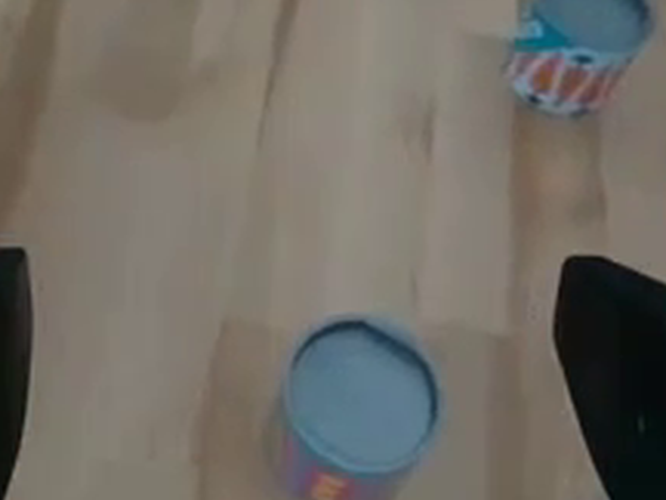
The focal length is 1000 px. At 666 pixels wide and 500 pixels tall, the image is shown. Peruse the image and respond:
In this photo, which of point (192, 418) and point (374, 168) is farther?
point (374, 168)

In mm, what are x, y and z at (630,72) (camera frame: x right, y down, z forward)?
(174, -106, 601)

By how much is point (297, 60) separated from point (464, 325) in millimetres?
176

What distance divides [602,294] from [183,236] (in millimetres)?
401

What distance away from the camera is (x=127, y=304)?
1.532 feet

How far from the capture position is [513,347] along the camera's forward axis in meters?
0.495

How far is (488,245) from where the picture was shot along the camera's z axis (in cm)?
52.1

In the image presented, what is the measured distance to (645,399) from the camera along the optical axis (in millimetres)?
96

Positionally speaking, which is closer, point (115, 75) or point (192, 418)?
point (192, 418)

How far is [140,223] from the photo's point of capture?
0.489m

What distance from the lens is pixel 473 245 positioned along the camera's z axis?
52.0cm

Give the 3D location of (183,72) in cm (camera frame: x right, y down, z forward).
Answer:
(-8.3, -9.8, 54.1)

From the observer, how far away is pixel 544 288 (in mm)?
515

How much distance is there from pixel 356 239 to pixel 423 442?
5.22 inches

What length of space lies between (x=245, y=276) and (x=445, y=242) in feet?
0.346

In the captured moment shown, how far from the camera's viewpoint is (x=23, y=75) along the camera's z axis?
520 millimetres

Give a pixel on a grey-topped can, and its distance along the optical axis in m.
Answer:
(359, 412), 0.408 m

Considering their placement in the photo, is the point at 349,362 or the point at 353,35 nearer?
the point at 349,362
